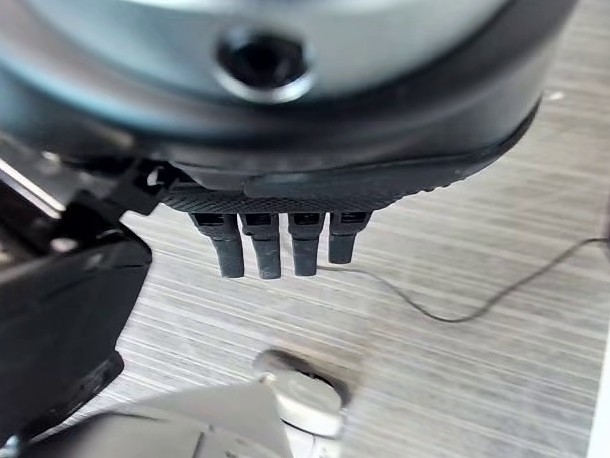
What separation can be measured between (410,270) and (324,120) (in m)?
0.596

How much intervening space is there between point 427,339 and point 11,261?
0.612 m

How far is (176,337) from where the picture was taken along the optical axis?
0.650 metres

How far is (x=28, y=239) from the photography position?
0.067 meters

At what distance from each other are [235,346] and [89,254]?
1.966 feet

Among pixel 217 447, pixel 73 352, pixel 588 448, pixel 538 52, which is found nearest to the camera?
pixel 538 52

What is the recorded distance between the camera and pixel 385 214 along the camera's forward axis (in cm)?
64.3

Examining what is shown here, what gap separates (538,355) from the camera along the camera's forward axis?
531 mm

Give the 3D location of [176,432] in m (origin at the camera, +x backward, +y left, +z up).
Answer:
(-0.139, 0.061, -0.097)

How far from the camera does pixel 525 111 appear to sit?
2.50 inches

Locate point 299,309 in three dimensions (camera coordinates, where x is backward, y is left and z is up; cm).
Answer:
(-61.2, 1.1, -16.6)

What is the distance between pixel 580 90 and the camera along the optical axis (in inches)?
26.31

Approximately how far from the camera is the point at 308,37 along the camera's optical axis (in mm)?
45

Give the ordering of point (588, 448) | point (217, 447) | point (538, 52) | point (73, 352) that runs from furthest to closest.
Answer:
point (588, 448), point (217, 447), point (73, 352), point (538, 52)

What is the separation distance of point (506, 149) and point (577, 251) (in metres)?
0.694

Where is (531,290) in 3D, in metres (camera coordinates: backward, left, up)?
(-0.564, -0.423, -0.116)

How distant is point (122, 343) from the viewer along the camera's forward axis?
0.675 meters

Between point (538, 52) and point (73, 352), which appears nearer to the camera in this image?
point (538, 52)

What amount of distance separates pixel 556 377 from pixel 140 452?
667mm

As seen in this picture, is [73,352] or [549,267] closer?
[73,352]

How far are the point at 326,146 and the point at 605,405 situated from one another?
0.740 m

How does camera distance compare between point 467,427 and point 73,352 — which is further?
point 467,427

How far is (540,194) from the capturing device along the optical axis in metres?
0.616
